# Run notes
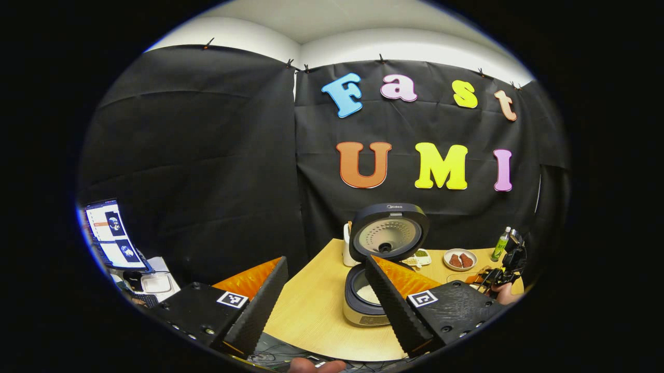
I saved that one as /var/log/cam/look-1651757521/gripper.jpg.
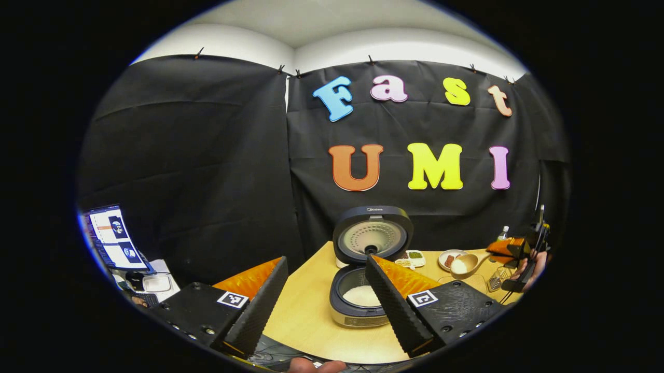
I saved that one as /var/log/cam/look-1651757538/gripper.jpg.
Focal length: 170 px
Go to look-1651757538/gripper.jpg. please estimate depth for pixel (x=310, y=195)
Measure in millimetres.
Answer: 1035
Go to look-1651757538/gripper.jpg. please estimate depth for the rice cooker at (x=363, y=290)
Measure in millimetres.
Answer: 438
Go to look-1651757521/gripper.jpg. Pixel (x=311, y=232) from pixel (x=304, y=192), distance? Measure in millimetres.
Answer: 313
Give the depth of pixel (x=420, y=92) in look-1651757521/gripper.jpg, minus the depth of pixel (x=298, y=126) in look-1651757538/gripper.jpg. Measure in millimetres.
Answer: -280
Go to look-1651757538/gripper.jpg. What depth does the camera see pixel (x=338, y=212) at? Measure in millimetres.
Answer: 988
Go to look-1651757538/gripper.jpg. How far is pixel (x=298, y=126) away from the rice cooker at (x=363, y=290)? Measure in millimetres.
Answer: 1040
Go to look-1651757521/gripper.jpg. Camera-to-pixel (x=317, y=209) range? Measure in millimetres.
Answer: 1046
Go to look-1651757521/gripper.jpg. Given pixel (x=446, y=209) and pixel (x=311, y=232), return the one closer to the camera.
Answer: pixel (x=446, y=209)
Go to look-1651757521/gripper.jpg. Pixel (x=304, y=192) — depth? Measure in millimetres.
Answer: 1043
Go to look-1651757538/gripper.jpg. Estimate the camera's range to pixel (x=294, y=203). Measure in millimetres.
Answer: 1059
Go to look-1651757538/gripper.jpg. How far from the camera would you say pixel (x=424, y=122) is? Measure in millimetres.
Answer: 736
